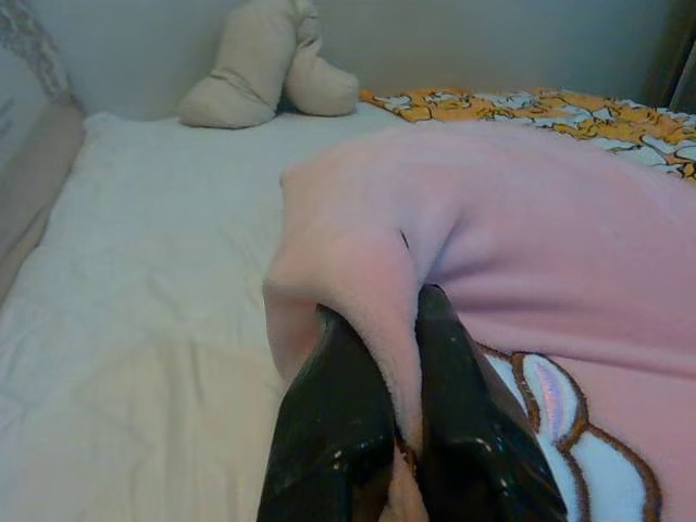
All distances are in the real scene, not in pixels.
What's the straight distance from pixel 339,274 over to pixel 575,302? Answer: 7.3 cm
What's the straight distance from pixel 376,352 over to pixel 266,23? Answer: 118.5 cm
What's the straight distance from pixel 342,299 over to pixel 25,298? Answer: 55.8 cm
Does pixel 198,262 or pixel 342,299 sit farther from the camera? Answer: pixel 198,262
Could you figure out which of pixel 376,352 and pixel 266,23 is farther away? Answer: pixel 266,23
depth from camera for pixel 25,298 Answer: 49.5 cm
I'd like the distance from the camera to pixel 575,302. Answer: 11.5 cm
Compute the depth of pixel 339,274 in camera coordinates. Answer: 7.5 cm
